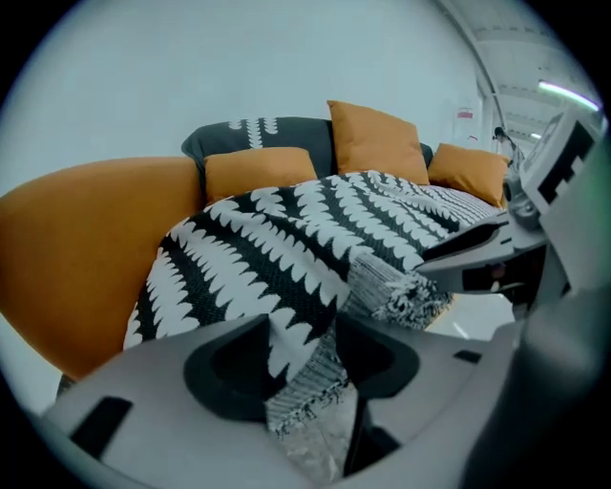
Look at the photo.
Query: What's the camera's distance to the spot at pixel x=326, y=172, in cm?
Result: The depth is 51.6 centimeters.
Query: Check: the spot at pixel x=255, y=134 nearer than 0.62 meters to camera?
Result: Yes
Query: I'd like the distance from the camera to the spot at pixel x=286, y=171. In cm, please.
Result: Its depth is about 38.1 centimeters.
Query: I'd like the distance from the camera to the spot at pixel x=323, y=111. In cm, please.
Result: I'd estimate 49.4 centimeters.
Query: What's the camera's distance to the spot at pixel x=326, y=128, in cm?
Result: The spot at pixel x=326, y=128 sits about 48.6 centimeters away.
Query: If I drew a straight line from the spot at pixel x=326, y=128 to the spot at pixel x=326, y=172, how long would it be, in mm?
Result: Estimated: 194 millimeters.
